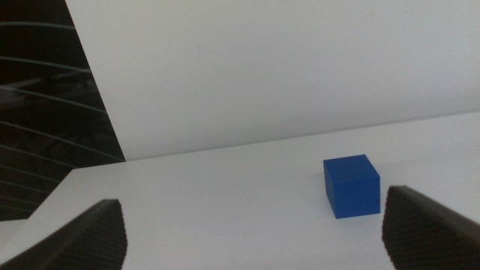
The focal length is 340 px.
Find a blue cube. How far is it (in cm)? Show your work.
Position in the image: (352, 184)
Edges: (349, 157), (357, 216)
Size in the image = sqrt((357 - 349)^2 + (216 - 157)^2) = 60 px
Real size: about 6.8 cm
Distance = focal length * real size / size in the image = 340 * 6.8 / 60 = 38.5 cm
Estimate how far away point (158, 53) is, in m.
0.578
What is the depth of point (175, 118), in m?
0.630
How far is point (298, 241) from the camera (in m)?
0.370
